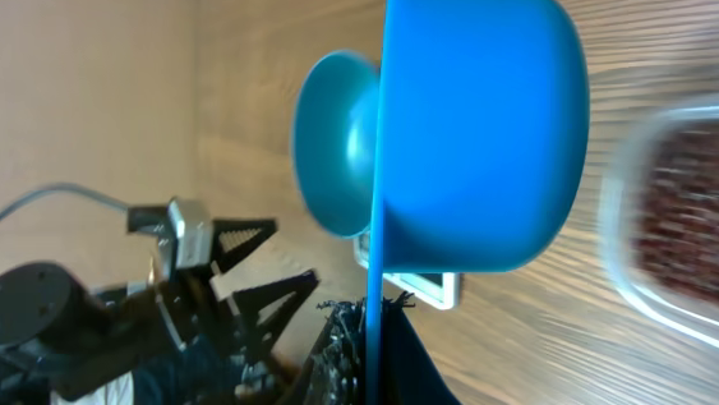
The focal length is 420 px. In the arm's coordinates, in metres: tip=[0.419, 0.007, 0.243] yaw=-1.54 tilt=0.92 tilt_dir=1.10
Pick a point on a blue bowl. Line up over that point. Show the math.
Blue bowl: pixel (336, 113)
Spot straight below the gripper: (654, 231)
Error right in the image ≈ -0.298 m
Error up in the image ≈ 0.086 m
Image right, in the arm's axes = (cos(yaw), sin(yaw)) = (cos(-1.54), sin(-1.54)) = (0.031, -1.000)
Image up, in the arm's axes = (-sin(yaw), cos(yaw)) = (1.000, 0.031)
Move = error right × image right + error up × image up = -0.298 × (0.031, -1.000) + 0.086 × (1.000, 0.031) = (0.077, 0.301) m
New position = tip + move = (0.419, 0.007) + (0.077, 0.301) = (0.496, 0.308) m
Length of the move = √(0.077² + 0.301²) = 0.311 m
Lined up before moving (within 0.02 m)? 0.311 ≥ 0.02, so no
